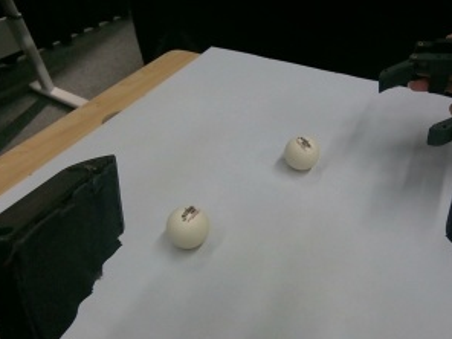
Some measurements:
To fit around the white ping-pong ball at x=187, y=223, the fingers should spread 37 mm.
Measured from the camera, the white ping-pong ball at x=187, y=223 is 296 mm away.
